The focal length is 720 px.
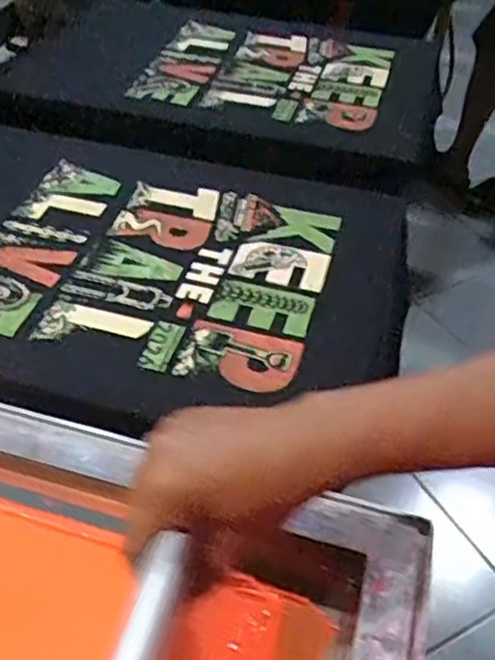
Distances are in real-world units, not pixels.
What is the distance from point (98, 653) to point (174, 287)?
356mm

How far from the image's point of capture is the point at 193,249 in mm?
752

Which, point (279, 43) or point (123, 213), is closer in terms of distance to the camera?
point (123, 213)

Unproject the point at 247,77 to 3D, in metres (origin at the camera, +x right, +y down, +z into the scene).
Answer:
(0.000, -0.373, 1.052)

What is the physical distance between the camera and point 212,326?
2.177ft

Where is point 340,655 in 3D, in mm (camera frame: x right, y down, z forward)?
(57, 200, 448)

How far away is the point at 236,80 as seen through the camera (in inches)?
41.19

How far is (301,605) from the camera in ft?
1.55

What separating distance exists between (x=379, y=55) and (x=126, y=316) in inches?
28.01

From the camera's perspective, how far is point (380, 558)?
0.48 metres

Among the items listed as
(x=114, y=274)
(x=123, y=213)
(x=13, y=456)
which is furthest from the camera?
(x=123, y=213)

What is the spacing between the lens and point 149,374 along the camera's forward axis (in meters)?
0.63

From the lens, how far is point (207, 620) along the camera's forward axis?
463mm

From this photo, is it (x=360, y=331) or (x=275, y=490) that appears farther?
(x=360, y=331)

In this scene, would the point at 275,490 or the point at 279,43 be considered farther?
the point at 279,43

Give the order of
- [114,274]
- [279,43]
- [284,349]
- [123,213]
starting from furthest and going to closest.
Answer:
1. [279,43]
2. [123,213]
3. [114,274]
4. [284,349]

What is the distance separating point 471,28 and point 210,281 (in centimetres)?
203.4

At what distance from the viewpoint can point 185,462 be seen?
36.2 cm

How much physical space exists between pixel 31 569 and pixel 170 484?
181mm

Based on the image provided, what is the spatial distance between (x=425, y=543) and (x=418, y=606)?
43 millimetres

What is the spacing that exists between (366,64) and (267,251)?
51.4cm

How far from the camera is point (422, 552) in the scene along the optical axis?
1.580 feet

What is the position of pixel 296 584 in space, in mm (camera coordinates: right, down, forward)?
(32, 169, 481)
